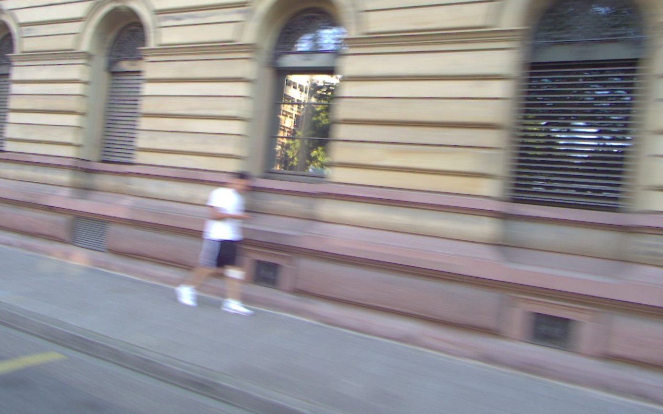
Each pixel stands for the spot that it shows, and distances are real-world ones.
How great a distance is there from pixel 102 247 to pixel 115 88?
2.86m

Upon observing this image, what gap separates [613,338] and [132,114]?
25.0 ft

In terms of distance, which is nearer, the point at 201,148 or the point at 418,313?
the point at 418,313

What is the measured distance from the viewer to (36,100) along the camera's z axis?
837 centimetres

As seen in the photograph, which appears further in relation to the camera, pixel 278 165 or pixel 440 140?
pixel 278 165

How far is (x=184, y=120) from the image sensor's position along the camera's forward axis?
7.20m

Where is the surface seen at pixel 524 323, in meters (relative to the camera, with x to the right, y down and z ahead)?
(2.06, 1.21, 5.29)

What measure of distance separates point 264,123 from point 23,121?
5.11m

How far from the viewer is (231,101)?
683 cm

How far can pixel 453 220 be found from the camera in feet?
18.3

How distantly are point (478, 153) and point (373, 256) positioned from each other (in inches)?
65.0

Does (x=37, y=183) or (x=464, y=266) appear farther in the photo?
(x=37, y=183)

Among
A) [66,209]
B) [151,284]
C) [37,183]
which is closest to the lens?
[151,284]

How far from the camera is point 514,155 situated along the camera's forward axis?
5868 mm

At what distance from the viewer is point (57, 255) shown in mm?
7688

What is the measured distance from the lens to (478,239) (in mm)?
5505

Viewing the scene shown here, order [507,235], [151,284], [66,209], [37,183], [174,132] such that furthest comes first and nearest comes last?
[37,183], [66,209], [174,132], [151,284], [507,235]

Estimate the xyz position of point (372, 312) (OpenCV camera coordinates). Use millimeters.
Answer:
(497, 1241, 5845)

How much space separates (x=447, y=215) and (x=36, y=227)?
22.9 feet

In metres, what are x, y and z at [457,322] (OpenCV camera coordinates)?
(1.39, 1.24, 5.40)

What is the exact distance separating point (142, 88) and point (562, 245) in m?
6.90

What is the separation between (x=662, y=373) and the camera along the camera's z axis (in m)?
4.80

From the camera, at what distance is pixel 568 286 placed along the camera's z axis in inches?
197
